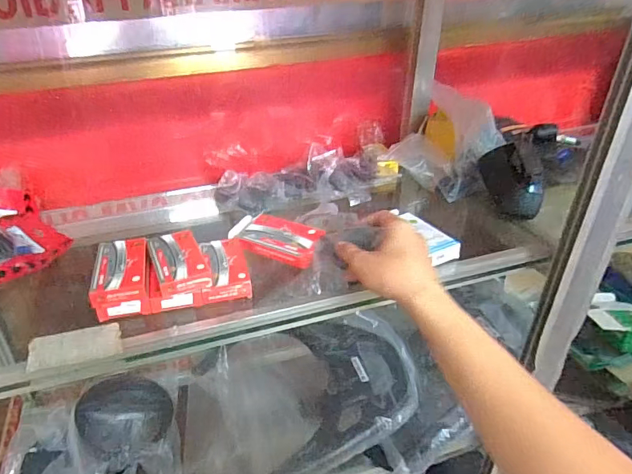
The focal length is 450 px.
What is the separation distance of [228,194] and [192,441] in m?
0.414

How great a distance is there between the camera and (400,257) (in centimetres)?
44.4

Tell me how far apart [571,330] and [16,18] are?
2.716 feet

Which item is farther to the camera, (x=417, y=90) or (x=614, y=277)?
(x=614, y=277)

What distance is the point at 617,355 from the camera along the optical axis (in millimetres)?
889

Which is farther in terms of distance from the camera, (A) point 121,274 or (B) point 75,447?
(B) point 75,447

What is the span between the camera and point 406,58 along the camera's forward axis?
0.797 meters

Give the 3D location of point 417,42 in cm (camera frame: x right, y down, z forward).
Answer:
(16.2, -31.7, 75.1)

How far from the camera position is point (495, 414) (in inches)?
14.01

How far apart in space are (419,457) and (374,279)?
407mm

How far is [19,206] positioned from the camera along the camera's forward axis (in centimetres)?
63.2

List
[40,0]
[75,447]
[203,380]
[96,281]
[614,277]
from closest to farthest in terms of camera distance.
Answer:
[96,281] → [40,0] → [75,447] → [203,380] → [614,277]

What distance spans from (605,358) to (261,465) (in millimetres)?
664

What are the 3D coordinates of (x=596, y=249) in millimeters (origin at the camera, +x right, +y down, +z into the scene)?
(317, 14, 551)

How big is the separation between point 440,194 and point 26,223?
0.610 metres

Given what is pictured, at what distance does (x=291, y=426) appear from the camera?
0.719 meters

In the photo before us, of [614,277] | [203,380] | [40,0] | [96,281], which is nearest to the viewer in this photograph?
[96,281]

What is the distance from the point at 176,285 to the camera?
47.0cm

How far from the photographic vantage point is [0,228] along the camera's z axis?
1.842ft

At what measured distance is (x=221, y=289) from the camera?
1.618ft

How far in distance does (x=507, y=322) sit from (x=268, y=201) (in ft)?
1.749

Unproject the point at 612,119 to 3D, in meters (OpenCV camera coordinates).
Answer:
(0.289, -0.116, 0.474)

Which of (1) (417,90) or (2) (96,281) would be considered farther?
(1) (417,90)
